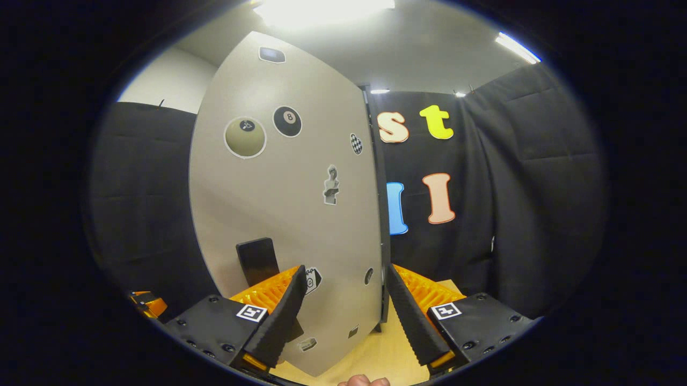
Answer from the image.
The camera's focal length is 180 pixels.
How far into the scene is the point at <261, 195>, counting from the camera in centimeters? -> 15.9 centimeters
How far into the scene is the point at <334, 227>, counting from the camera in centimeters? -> 25.9 centimeters
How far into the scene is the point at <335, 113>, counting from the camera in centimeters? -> 27.6 centimeters
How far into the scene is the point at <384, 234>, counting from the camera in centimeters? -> 39.9 centimeters
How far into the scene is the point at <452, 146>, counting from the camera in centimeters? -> 86.0 centimeters
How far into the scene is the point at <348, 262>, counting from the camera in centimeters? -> 28.6 centimeters
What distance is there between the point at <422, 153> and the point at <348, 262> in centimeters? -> 86.4 centimeters
